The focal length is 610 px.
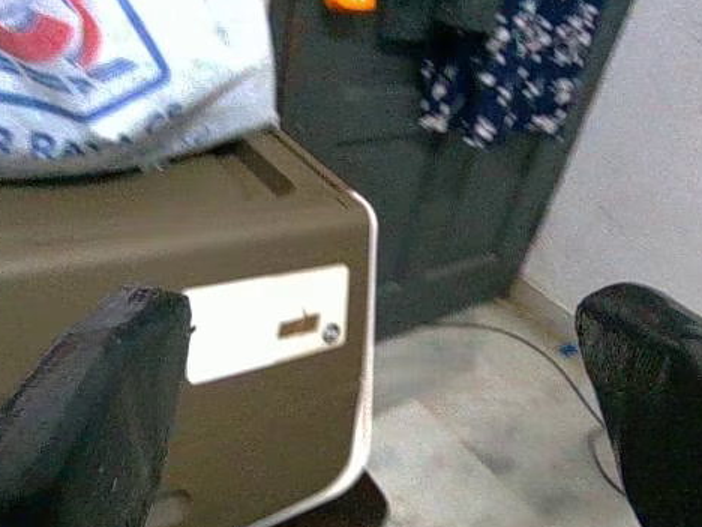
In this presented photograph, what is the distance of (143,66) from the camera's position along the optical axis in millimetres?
315

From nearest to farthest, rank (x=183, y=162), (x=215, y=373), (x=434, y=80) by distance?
1. (x=215, y=373)
2. (x=183, y=162)
3. (x=434, y=80)

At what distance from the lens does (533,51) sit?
3.466ft

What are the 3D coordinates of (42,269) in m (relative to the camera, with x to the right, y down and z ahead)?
(-0.126, 0.003, 0.246)

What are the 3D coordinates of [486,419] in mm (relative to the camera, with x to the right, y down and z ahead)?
(267, 308, 1209)

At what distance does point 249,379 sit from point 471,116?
2.465 feet

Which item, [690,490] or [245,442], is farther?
[245,442]

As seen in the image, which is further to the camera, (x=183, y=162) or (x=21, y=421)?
(x=183, y=162)

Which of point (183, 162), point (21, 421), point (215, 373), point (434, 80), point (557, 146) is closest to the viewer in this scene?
point (21, 421)

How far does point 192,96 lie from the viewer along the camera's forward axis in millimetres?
343

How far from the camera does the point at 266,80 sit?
38.9 centimetres

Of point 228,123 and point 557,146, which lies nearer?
point 228,123

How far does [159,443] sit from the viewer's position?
0.091 metres

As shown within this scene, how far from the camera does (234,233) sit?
0.295 meters

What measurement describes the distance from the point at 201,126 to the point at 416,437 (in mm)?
896

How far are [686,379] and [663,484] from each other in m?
0.016

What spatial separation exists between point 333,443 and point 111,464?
1.050ft

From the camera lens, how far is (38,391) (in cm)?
6.5

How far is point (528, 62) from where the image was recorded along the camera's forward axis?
1061mm

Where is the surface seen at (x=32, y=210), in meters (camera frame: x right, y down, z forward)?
(-0.158, -0.026, 0.299)

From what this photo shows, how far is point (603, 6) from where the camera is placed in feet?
3.466

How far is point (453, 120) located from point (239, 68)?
0.700 metres

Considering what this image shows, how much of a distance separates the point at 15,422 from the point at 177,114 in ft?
0.993
